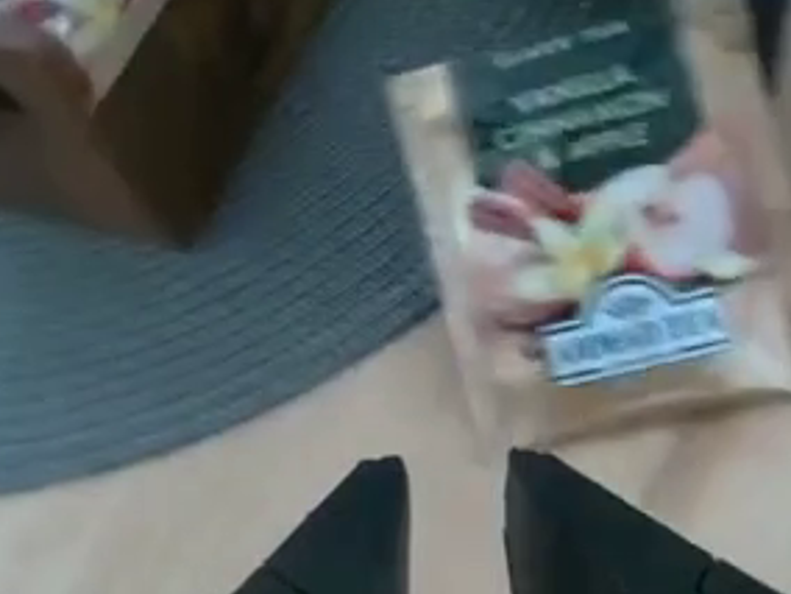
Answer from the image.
**Question:** Check the length of the dark green label at (575, 101).
[A] 4.0 cm
[B] 2.2 cm
**Answer:** A

**Question:** How far should the jaws open to grab the dark green label at (575, 101)?
[A] 1.6 cm
[B] 8.2 cm
[C] 4.8 cm
[D] 2.8 cm
**Answer:** D

